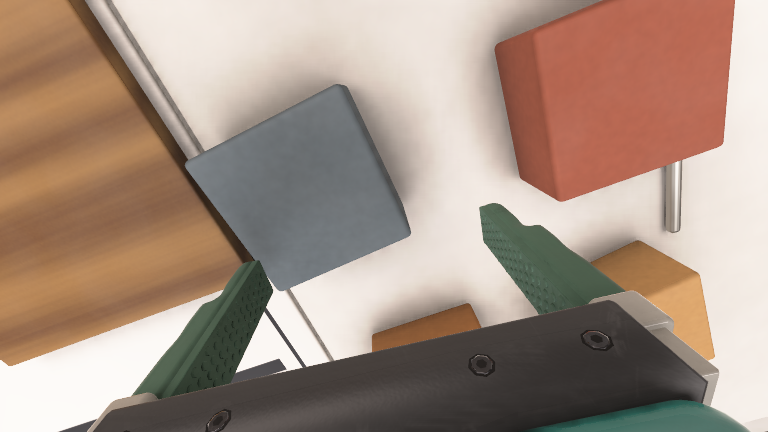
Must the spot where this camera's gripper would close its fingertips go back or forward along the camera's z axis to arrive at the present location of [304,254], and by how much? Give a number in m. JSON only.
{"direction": "forward", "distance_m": 0.022}

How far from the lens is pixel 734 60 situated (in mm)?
191

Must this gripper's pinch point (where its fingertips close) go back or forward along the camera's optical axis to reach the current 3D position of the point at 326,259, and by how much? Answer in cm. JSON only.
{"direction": "forward", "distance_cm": 2.5}

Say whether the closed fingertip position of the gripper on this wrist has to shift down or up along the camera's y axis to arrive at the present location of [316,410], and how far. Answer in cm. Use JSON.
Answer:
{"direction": "down", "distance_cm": 1.8}

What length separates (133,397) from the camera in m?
0.080

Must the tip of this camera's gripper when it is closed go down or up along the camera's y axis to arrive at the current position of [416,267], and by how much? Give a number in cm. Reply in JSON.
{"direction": "down", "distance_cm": 2.4}

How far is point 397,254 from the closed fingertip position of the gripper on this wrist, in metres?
0.085

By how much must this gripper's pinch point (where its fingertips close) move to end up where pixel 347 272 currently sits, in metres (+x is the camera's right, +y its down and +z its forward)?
(-0.023, 0.028, 0.086)

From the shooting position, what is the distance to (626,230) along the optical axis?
0.236 m

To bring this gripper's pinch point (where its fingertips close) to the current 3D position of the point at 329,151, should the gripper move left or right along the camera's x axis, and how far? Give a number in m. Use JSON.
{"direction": "left", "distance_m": 0.022}

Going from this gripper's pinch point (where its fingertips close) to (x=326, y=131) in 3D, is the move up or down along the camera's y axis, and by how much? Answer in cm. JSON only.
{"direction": "up", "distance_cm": 5.9}

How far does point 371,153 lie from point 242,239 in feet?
0.286

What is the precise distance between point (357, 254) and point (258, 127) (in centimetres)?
8.5

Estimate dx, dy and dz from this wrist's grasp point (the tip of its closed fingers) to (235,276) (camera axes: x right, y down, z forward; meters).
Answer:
(-0.062, 0.010, -0.014)

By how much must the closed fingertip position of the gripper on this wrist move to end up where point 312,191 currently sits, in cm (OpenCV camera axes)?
(-3.2, -3.0, 0.8)

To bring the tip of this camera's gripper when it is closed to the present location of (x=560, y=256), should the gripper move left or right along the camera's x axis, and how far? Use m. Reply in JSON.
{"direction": "right", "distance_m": 0.062}

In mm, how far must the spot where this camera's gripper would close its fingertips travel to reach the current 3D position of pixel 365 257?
84

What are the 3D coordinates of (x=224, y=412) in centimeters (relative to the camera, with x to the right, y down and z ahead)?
(-3.1, 3.8, 5.8)

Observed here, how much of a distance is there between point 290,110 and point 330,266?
88 millimetres

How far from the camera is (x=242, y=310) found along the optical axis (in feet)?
0.408
